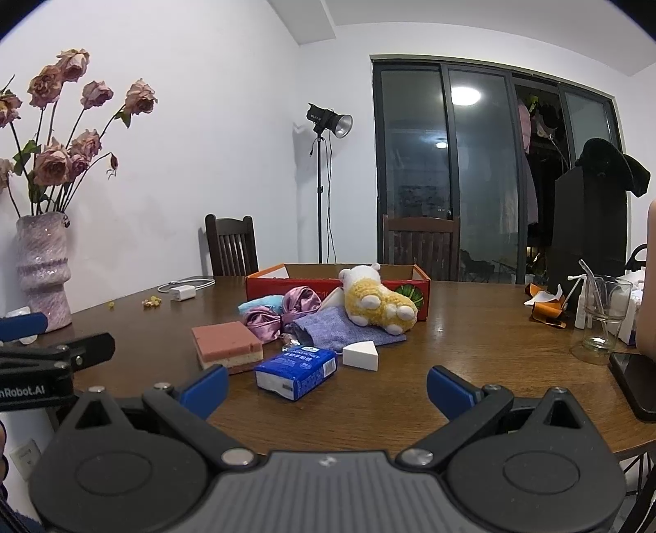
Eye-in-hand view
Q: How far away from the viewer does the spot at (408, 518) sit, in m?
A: 0.039 metres
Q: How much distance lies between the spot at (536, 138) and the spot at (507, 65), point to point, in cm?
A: 104.9 centimetres
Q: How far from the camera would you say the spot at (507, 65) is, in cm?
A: 161.0 centimetres
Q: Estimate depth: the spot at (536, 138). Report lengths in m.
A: 2.330 metres
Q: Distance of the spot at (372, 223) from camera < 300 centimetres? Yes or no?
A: yes
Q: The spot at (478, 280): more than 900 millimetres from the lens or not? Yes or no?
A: yes
